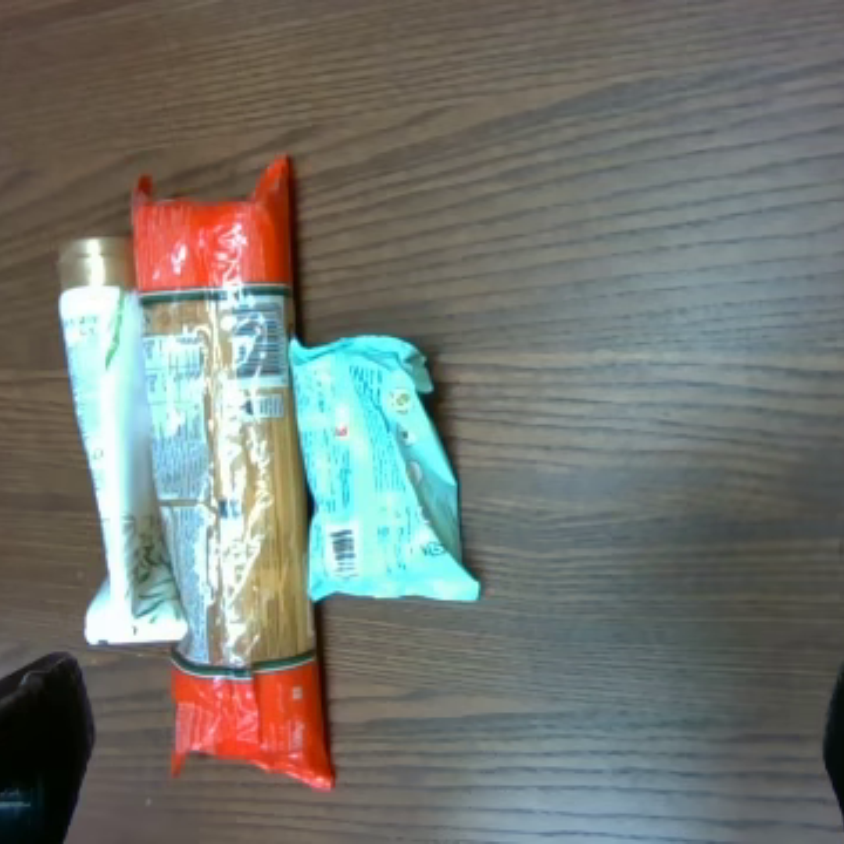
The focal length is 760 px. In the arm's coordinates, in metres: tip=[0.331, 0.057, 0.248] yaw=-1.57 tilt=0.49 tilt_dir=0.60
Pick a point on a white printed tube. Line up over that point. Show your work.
White printed tube: at (137, 617)
Going straight down, the gripper lands at: (624, 480)
Gap right in the image ≈ -0.230 m
Gap up in the image ≈ -0.072 m
Image right, in the arm's axes = (cos(yaw), sin(yaw)) = (cos(-1.57), sin(-1.57)) = (0.001, -1.000)
Image up, in the arm's axes = (-sin(yaw), cos(yaw)) = (1.000, 0.001)
Move = gap right × image right + gap up × image up = -0.230 × (0.001, -1.000) + (-0.072) × (1.000, 0.001) = (-0.072, 0.230) m
New position = tip + move = (0.331, 0.057) + (-0.072, 0.230) = (0.259, 0.287) m
Length of the move = √((-0.072)² + 0.230²) = 0.241 m
Already lined up (within 0.02 m)? 0.241 ≥ 0.02, so no
